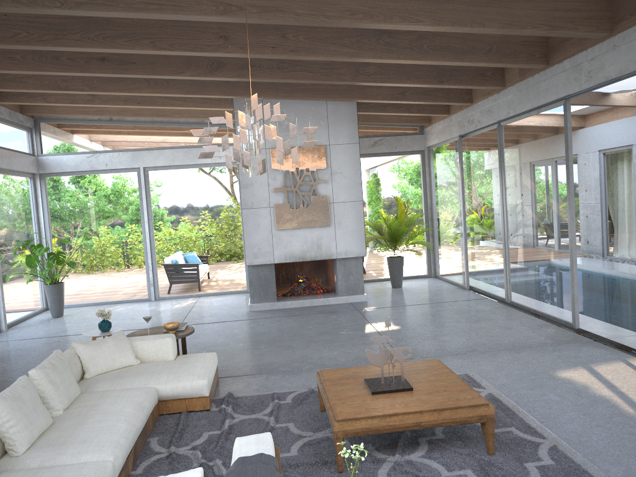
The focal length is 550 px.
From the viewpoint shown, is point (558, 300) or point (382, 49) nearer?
point (382, 49)

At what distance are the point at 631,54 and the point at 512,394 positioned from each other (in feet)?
10.8

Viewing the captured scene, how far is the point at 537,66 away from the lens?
6.48 metres

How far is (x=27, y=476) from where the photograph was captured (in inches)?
120

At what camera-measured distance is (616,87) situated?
30.9ft

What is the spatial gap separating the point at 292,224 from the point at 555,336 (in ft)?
14.6

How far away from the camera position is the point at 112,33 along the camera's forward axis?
5.94m

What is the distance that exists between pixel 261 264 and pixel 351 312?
1.75 meters

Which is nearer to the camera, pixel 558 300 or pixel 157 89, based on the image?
pixel 558 300

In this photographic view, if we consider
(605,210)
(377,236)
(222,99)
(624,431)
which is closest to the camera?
(624,431)

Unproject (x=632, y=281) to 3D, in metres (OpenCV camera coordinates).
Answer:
(5.67, 0.77, 9.92)

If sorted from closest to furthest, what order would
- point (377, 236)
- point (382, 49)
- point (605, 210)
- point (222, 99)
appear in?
point (382, 49) → point (222, 99) → point (377, 236) → point (605, 210)

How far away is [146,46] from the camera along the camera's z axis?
5.98m

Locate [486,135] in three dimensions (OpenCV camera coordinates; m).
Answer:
(2.68, -1.63, 8.75)

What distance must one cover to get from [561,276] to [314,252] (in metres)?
3.93

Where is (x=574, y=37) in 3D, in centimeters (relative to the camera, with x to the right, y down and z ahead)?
(275, -216, 592)

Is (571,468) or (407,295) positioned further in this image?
(407,295)

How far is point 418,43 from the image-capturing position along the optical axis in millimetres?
6284

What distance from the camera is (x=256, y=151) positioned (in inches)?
143

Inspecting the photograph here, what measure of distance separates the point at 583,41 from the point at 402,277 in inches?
224

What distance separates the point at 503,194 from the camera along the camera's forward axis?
8.29m

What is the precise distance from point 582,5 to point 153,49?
172 inches

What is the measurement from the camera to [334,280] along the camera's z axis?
992cm
